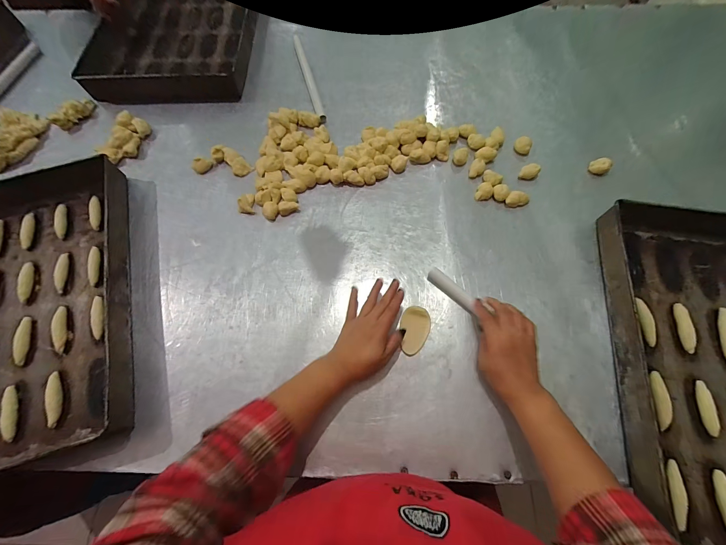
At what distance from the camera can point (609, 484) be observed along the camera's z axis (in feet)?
1.066

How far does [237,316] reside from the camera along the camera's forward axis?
518 mm

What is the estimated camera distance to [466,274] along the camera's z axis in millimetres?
534

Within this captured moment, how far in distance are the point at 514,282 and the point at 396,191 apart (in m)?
0.280

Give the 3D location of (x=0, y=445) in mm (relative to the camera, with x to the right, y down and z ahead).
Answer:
(-542, 259, 456)

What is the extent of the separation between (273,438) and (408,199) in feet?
1.520

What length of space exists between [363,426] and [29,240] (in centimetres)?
72.1

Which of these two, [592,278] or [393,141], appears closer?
[592,278]

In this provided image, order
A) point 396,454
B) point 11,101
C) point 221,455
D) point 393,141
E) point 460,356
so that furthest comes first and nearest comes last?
point 11,101
point 393,141
point 460,356
point 396,454
point 221,455

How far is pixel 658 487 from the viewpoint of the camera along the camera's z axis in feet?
1.208

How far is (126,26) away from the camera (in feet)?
2.604

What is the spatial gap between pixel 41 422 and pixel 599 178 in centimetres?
105.8

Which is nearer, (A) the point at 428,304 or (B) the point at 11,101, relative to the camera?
(A) the point at 428,304

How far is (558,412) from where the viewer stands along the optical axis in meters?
0.389

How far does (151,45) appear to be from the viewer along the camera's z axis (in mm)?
822

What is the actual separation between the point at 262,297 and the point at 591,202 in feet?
2.145

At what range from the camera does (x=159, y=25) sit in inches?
34.02

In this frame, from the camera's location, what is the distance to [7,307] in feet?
1.772

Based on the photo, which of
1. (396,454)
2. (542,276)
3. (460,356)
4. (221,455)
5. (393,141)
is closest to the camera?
(221,455)

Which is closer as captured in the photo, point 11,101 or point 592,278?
point 592,278

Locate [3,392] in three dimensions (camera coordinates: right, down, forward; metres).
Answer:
(-0.555, 0.185, 0.471)

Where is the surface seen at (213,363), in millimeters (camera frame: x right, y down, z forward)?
(-239, 146, 488)

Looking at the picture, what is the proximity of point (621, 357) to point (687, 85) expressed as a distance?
0.661 meters
